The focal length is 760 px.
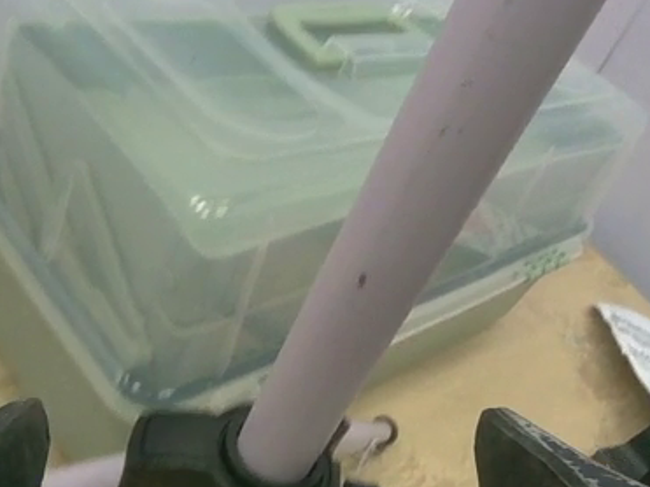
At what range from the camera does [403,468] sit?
19.42 inches

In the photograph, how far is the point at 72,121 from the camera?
32.2cm

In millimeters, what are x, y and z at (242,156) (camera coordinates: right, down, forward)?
(-33, -34, 302)

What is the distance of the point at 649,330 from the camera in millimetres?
727

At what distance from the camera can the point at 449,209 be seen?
4.89 inches

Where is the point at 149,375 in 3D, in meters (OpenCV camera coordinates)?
(-0.076, 0.057, 0.321)

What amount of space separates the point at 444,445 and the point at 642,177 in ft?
1.528

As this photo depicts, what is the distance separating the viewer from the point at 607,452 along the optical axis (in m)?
0.551

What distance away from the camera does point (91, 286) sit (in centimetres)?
32.8

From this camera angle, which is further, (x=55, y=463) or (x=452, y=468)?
(x=452, y=468)

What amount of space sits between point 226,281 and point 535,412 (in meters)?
0.363

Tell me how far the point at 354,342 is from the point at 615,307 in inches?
25.54

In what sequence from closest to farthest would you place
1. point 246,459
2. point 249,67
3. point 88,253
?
1. point 246,459
2. point 88,253
3. point 249,67

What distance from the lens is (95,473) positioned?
18.6 cm

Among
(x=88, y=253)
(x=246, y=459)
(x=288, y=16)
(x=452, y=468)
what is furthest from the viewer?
(x=452, y=468)

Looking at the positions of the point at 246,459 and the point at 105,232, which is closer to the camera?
the point at 246,459

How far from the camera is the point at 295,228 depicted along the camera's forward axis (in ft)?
1.035

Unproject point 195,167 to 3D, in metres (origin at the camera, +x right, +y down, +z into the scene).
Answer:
(-0.050, -0.029, 0.292)

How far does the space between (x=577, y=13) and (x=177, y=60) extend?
26.5cm

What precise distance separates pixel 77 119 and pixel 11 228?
0.077 meters

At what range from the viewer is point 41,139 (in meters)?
0.339

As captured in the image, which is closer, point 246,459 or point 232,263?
point 246,459

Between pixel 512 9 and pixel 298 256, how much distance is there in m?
0.229
